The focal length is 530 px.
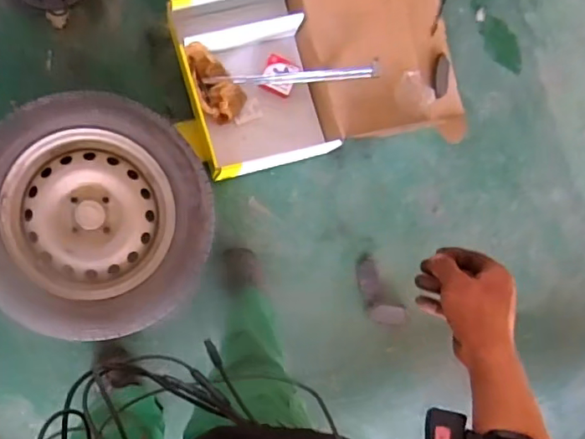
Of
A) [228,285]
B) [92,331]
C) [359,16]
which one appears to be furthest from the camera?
[359,16]

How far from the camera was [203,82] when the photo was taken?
135.6 centimetres

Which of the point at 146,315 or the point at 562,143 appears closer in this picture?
the point at 146,315

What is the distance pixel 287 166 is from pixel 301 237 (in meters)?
0.190

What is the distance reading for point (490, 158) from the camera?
1.580 metres

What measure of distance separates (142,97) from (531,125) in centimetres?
108.0

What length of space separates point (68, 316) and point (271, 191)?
1.954 ft

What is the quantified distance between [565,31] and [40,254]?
153.8 centimetres

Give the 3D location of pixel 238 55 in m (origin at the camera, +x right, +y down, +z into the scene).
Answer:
(-0.141, -0.407, 1.382)

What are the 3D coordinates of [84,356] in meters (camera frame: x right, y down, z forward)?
(-0.503, 0.331, 1.218)

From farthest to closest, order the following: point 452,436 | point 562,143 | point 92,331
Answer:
1. point 562,143
2. point 92,331
3. point 452,436

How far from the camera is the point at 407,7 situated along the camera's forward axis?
1.473 metres

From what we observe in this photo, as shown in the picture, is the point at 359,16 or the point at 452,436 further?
the point at 359,16

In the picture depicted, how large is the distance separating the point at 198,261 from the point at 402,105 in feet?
2.294

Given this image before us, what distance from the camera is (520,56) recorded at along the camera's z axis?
165.0 centimetres

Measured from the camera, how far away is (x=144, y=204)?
1.203 metres

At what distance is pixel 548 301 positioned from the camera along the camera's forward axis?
163.9cm

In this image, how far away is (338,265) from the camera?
56.38 inches

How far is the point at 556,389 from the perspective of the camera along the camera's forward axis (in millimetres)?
1630

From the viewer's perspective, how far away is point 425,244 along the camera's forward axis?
147.8 cm

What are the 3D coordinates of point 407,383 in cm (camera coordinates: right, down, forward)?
(28.9, 42.2, 137.3)

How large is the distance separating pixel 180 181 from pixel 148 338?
1.298ft

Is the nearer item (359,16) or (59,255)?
(59,255)
